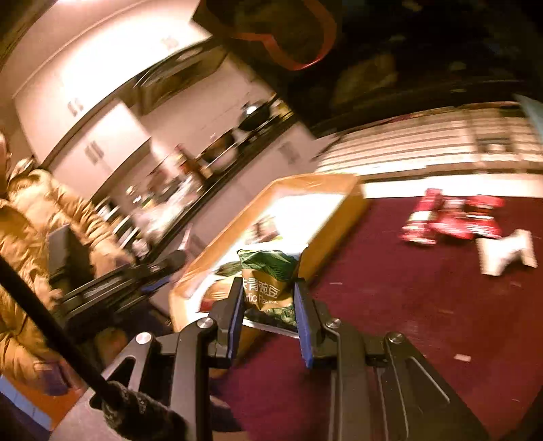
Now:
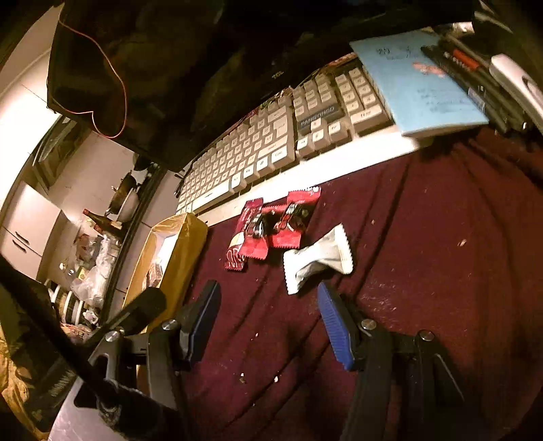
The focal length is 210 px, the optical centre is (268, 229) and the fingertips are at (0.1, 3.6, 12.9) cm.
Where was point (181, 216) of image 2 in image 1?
[335, 176]
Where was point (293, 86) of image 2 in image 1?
[468, 106]
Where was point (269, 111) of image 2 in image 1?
[447, 118]
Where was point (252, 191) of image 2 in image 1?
[430, 180]
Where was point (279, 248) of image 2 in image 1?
[474, 234]
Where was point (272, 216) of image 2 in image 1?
[468, 206]
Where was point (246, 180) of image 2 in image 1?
[428, 167]
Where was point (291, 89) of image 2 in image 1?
[468, 108]
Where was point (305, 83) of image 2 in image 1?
[479, 109]
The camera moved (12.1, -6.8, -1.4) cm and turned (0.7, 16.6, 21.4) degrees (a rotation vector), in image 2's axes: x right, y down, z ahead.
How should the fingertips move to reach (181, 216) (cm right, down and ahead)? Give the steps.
In image 1: (335, 176)
Lens distortion: too large to triangulate
Estimated depth ~ 31.2 cm
Right of the camera ~ -14.0 cm
Down from the camera ~ -2.0 cm
From the fingertips = (right, down, depth) - fingertips = (-14.0, -2.0, 31.2) - (0.1, 3.6, 12.9) = (-14.1, -5.6, 18.3) cm
Would closing now pinch that exact spot? no
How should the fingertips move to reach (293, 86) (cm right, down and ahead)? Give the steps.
In image 1: (468, 106)
Lens distortion: too large to triangulate
Estimated depth ~ 24.5 cm
Right of the camera ~ 3.4 cm
Down from the camera ~ -20.4 cm
From the fingertips = (right, down, depth) - fingertips = (3.4, -20.4, 24.5) - (0.1, 3.6, 12.9) = (3.3, -24.0, 11.6) cm
Would closing now pinch that exact spot? no
